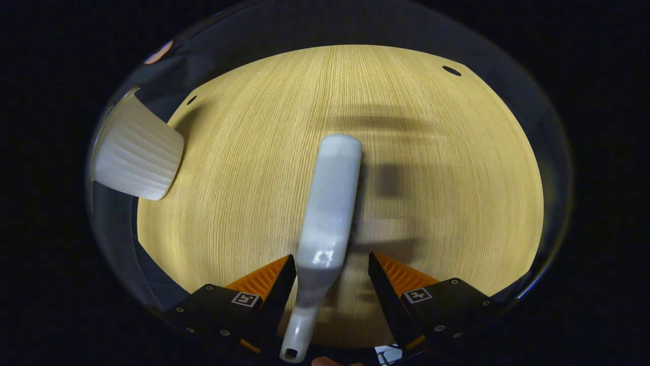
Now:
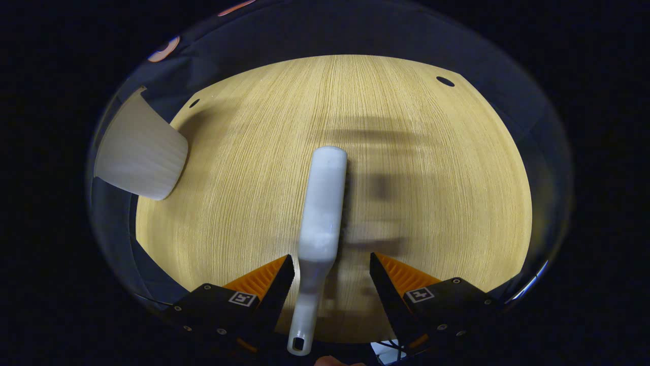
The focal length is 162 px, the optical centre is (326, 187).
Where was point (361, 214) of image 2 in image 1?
[370, 211]
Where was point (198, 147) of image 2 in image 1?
[193, 143]
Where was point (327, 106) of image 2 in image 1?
[329, 93]
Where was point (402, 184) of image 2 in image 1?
[416, 175]
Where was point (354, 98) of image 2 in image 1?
[358, 85]
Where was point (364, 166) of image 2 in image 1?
[373, 155]
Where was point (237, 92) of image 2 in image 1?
[234, 86]
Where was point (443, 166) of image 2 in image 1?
[458, 157]
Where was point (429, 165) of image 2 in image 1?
[444, 155]
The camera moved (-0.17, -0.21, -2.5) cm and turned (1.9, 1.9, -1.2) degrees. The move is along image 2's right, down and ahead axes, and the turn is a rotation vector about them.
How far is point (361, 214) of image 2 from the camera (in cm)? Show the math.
In image 1: (370, 211)
Lens distortion: small
Without the rotation = (370, 211) rotated by (-1.9, -1.9, 1.2) degrees = (364, 217)
Disparity in x = 364 − 361 = 3 px, too small to triangulate
Depth ≈ 17.4 cm
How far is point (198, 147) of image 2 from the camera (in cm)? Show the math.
In image 1: (193, 143)
Lens distortion: too large to triangulate
Depth ≈ 26.1 cm
